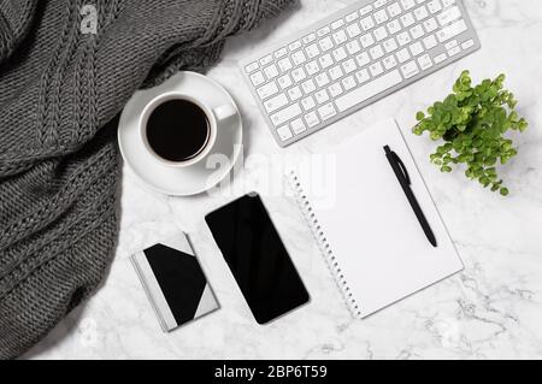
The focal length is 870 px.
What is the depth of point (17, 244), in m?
1.083
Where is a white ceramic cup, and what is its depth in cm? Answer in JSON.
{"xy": [212, 125], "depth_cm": 104.0}
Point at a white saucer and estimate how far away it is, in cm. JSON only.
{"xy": [188, 173], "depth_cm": 107.6}
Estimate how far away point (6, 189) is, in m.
1.077
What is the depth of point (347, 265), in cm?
110.5
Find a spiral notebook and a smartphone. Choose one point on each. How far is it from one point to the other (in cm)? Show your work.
Spiral notebook: pixel (373, 223), depth ≈ 110.4 cm
Smartphone: pixel (257, 258), depth ≈ 111.2 cm
Difference in the image plane ≈ 15.5 cm
Depth difference = 111.2 − 110.4 = 0.8 cm
Distance = √(difference in the image plane² + depth difference²) = √(15.5² + 0.8²) = 15.5 cm
